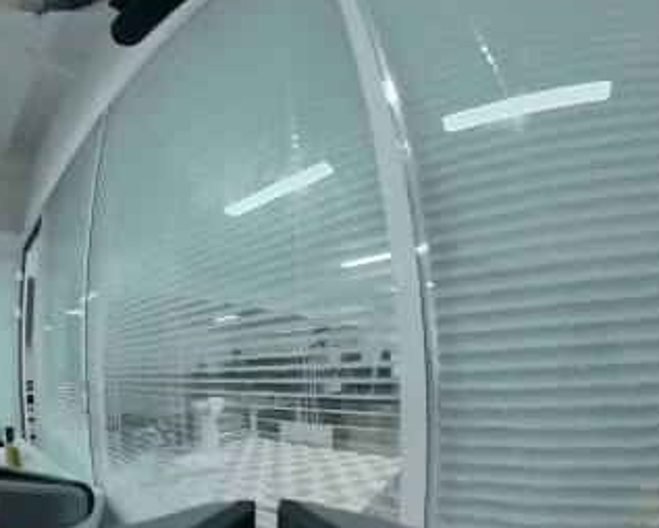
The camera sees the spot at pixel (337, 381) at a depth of 42.7 cm.
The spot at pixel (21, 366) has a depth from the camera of 167.0 cm.
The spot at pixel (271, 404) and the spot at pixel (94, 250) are 92.4 cm apart.
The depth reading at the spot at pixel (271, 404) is 47.2 cm.
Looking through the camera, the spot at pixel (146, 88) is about 96.3 cm away.
